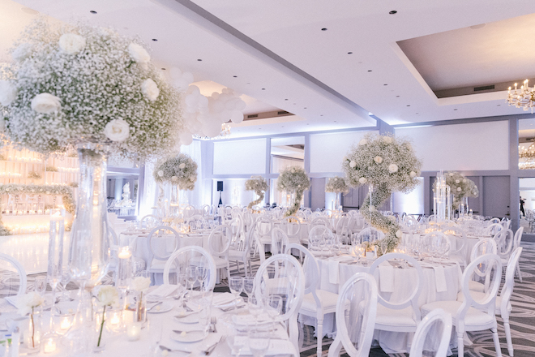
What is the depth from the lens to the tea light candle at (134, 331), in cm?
171.8
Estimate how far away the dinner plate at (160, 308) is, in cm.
215.6
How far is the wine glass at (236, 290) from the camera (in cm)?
233.2
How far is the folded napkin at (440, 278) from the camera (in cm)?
363.9
